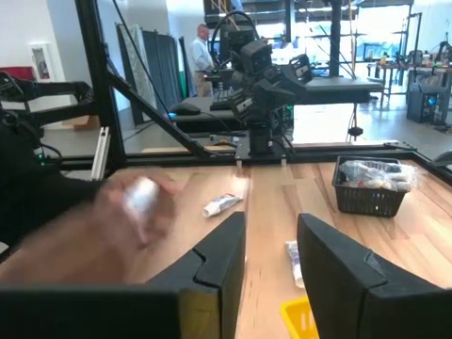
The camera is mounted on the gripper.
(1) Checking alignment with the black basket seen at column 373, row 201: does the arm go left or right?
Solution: The answer is right.
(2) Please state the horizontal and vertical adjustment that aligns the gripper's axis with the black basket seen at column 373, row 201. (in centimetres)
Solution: The sideways and vertical offset from the gripper's axis to the black basket seen at column 373, row 201 is 18.2 centimetres to the right and 15.4 centimetres down.
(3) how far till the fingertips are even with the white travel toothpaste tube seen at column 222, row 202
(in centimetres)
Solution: Something like 38.7 centimetres.
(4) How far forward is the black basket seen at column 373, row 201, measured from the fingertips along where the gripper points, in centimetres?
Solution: Close to 32.9 centimetres.
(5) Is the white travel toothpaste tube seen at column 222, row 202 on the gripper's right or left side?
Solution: Going by the photo, left.
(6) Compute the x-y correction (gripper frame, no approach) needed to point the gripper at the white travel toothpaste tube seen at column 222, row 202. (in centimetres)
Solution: Shift 5.6 centimetres to the left and 18.4 centimetres down.
